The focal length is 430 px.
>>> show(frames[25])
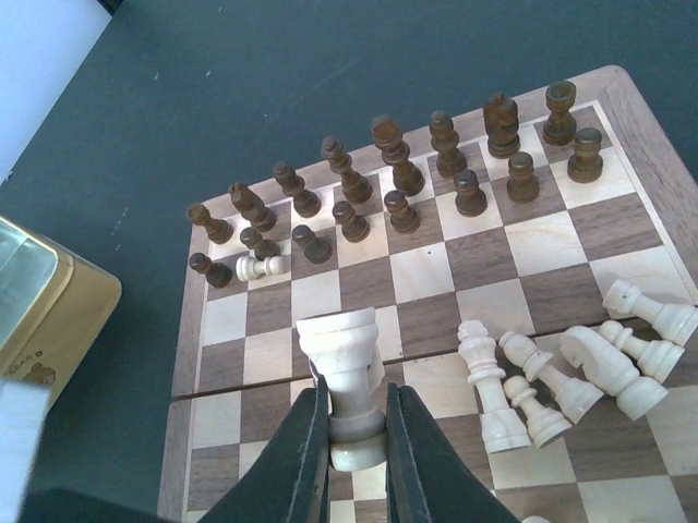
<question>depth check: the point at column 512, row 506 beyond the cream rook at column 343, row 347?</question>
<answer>yes</answer>
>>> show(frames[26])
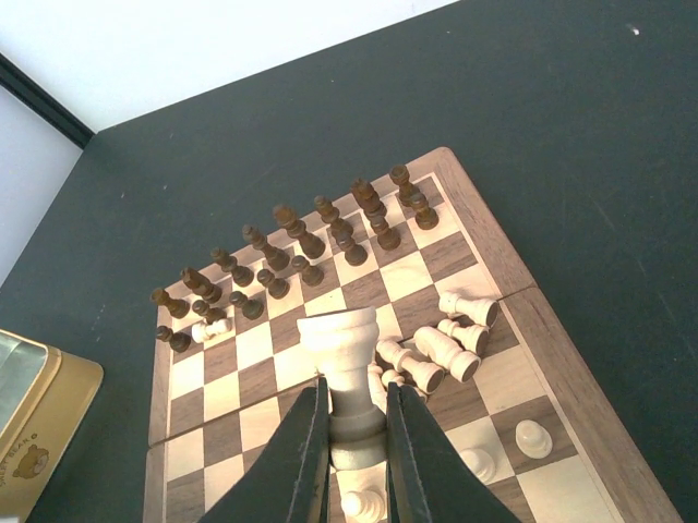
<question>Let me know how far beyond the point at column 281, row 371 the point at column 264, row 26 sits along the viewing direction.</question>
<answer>29.1 centimetres</answer>
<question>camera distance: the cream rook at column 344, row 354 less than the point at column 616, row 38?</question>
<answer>yes</answer>
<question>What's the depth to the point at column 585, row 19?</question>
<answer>37.8 centimetres</answer>
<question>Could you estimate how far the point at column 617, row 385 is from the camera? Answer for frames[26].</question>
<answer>22.5 centimetres</answer>
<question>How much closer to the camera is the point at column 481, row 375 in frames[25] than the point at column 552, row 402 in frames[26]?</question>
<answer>3.5 centimetres</answer>
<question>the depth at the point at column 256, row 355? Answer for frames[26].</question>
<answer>30.8 centimetres</answer>
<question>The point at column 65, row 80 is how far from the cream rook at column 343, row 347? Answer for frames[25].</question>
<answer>76.6 centimetres</answer>
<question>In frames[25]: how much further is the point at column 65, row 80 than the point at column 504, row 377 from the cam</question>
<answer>46.1 centimetres</answer>
